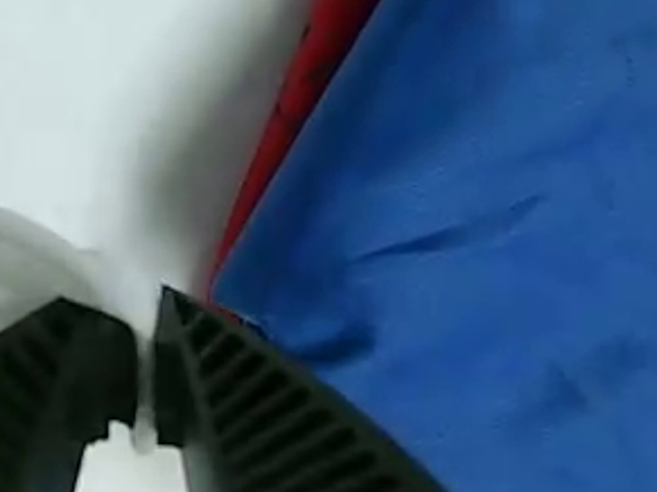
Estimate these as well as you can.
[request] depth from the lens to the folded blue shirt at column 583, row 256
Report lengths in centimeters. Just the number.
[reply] 22.1
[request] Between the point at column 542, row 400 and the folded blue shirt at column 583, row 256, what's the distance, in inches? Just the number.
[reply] 1.2
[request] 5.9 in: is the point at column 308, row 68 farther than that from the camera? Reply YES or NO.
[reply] YES
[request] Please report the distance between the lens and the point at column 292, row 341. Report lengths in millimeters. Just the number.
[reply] 200
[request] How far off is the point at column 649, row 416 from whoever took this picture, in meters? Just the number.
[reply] 0.235
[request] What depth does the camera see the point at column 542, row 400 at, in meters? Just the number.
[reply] 0.227
